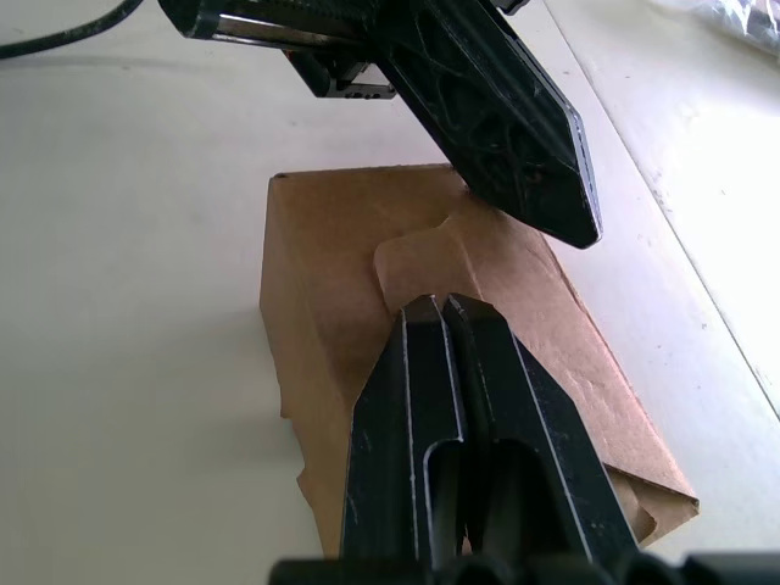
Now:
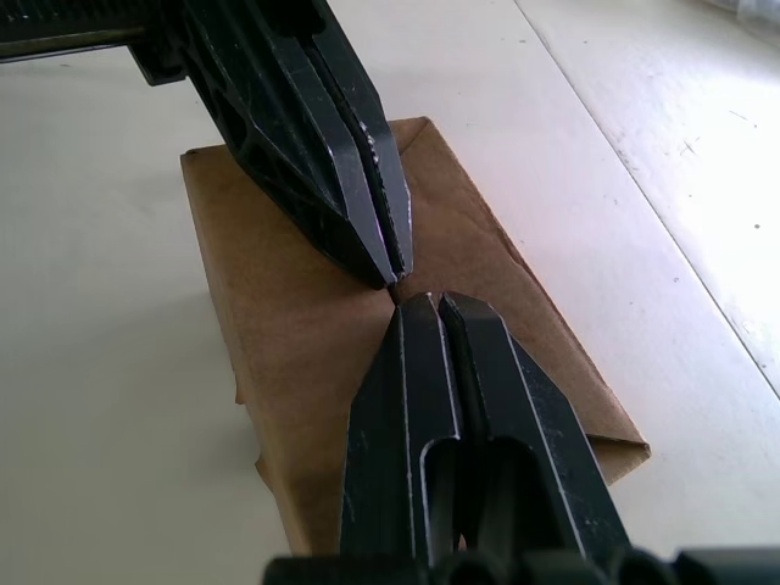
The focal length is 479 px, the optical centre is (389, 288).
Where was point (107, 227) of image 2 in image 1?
[165, 235]
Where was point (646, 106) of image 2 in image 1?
[683, 147]
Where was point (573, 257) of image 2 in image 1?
[606, 296]
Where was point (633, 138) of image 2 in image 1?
[668, 178]
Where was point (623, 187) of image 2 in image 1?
[657, 228]
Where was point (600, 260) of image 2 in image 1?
[631, 300]
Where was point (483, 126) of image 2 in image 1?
hidden
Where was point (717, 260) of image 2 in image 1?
[744, 308]
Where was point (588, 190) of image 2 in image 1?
[623, 229]
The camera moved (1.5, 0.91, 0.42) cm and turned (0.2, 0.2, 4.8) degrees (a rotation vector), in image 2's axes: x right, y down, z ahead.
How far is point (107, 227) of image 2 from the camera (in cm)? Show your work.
Same point in image 1: (165, 235)
Lens distortion: small
Corrected for the turn = (165, 235) rotated by (-0.2, -0.2, -4.8) degrees = (159, 256)
Parallax in x = 159 - 107 = 52 px
Pixels from centre = 159 - 389 = -230 px
Depth = (focal length * move right - pixels from centre * move ahead) / parallax = (479 * 1.5 - (-230) * 0.42) / 52 = (718.5 - (-96.6)) / 52 = 815.1 / 52 = 15.7 cm
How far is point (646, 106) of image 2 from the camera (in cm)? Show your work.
Same point in image 1: (683, 147)
Lens distortion: small
Corrected for the turn = (683, 147) rotated by (-0.2, -0.2, -4.8) degrees = (668, 125)
Parallax in x = 668 - 646 = 22 px
Pixels from centre = 668 - 389 = 279 px
Depth = (focal length * move right - pixels from centre * move ahead) / parallax = (479 * 1.5 - 279 * 0.42) / 22 = (718.5 - 117.18) / 22 = 601.32 / 22 = 27.3 cm
